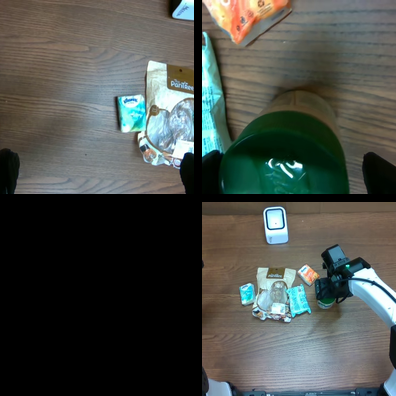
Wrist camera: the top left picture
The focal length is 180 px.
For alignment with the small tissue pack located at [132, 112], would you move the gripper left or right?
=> Right
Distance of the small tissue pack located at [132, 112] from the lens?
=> 35.9 cm
